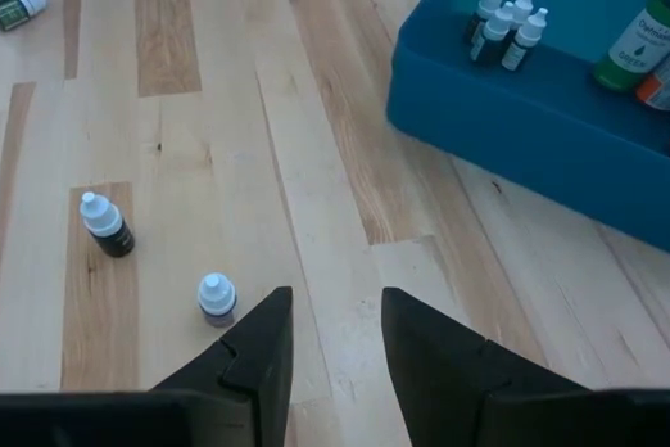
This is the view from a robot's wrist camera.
[request] Which horizontal direction in the camera image points from the white cap at x=217, y=292 toward the small bottle at x=104, y=221: right or left?
[reply] Left.
[request] Would a leftward swipe starting at the white cap at x=217, y=292, as seen by the camera, head toward the small bottle at x=104, y=221?
[reply] Yes.
[request] Sorting by position in the frame with the highest in the image listed first, which of the white cap at x=217, y=292 or the small bottle at x=104, y=221 comes first?
[reply] The small bottle.
